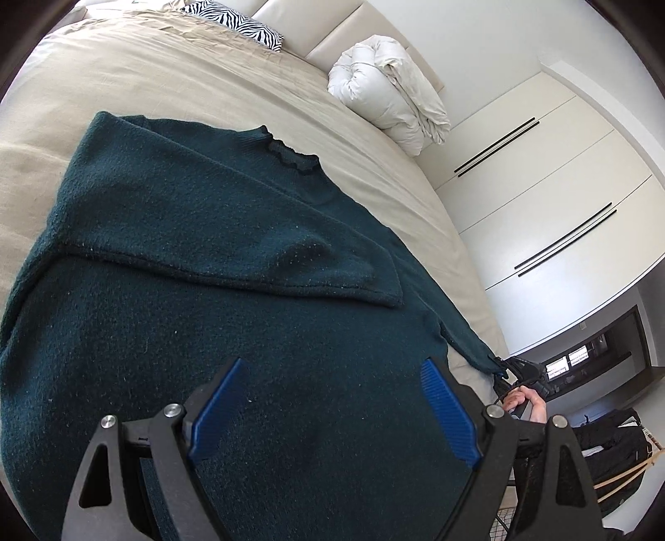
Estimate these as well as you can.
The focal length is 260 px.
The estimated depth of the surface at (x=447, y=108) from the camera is 167.9 cm.
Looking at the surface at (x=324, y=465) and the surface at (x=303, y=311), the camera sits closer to the surface at (x=324, y=465).
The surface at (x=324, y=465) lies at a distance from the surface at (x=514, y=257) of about 185.9 cm.
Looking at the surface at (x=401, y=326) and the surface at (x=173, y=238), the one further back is the surface at (x=401, y=326).
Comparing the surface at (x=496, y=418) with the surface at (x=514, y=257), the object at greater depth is the surface at (x=514, y=257).
